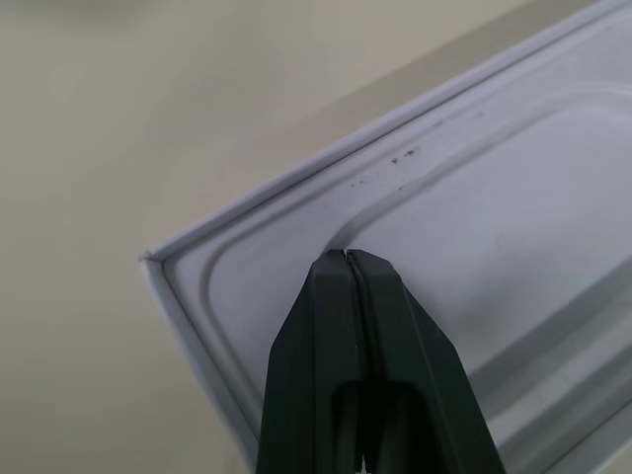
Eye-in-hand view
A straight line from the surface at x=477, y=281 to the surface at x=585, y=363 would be 31 millimetres long.
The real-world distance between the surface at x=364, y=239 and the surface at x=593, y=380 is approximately 63 millimetres.
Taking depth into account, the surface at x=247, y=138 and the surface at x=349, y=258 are 45 millimetres apart.
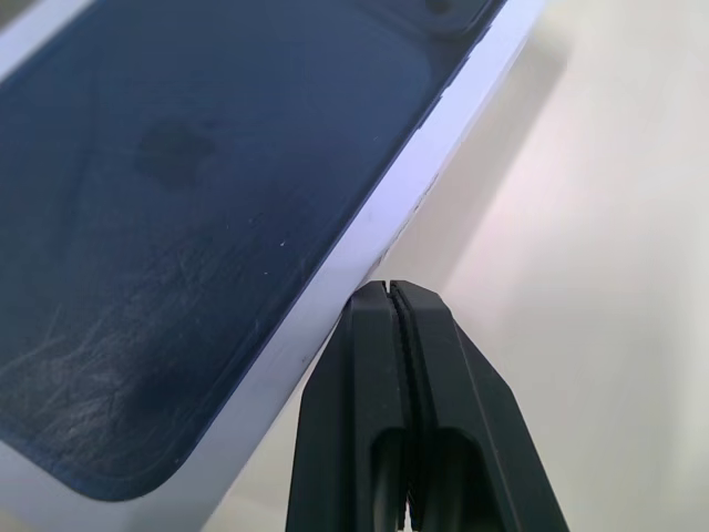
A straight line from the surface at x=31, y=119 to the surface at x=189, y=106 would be 37 millimetres long.
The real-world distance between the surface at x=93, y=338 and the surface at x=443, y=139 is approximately 89 millimetres.
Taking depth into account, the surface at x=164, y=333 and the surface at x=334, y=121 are 62 millimetres apart.
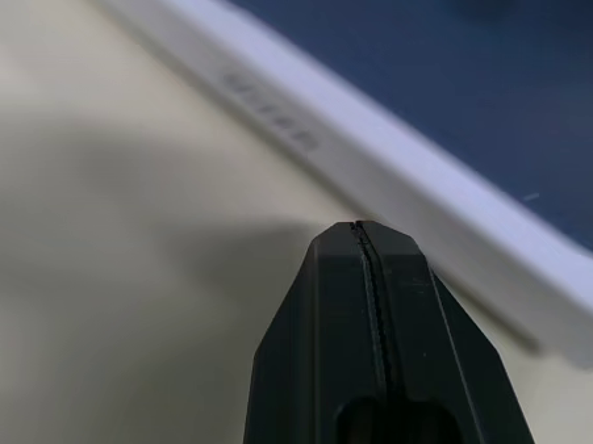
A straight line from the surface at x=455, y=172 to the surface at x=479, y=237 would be 11 millimetres long.
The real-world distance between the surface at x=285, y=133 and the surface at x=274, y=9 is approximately 25 millimetres.
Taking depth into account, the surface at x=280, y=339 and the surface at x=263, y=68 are 47 millimetres apart.
